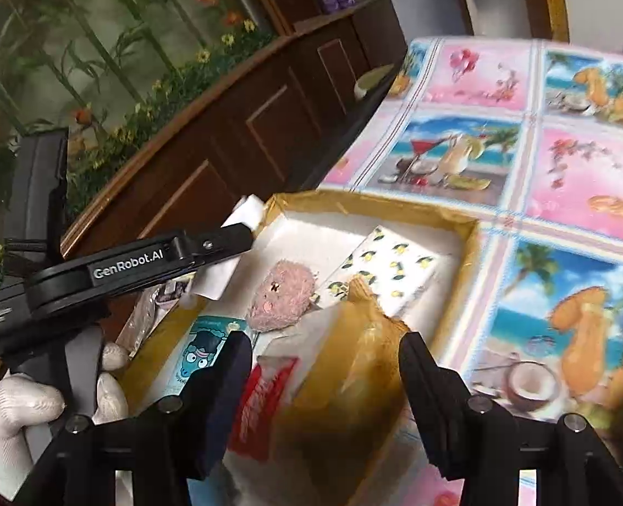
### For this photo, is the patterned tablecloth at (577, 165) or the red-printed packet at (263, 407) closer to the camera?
That would be the red-printed packet.

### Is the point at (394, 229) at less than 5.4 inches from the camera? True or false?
false

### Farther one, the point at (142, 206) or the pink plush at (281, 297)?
I think the point at (142, 206).

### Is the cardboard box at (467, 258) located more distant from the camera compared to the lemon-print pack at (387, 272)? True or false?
false

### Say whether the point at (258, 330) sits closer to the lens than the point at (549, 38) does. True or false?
true

